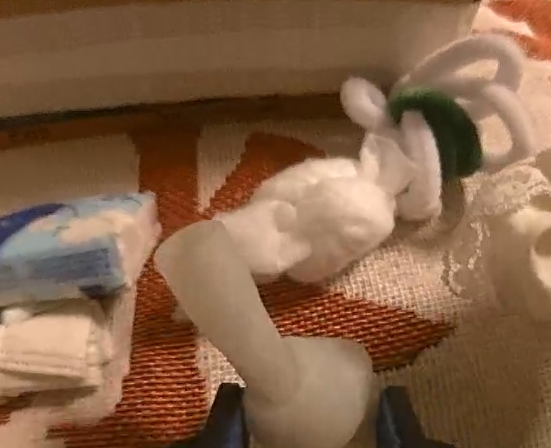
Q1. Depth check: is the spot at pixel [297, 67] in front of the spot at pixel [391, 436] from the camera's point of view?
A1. No

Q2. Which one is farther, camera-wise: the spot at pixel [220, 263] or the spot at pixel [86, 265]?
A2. The spot at pixel [86, 265]

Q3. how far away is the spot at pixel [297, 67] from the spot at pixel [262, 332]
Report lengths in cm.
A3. 11.8 centimeters

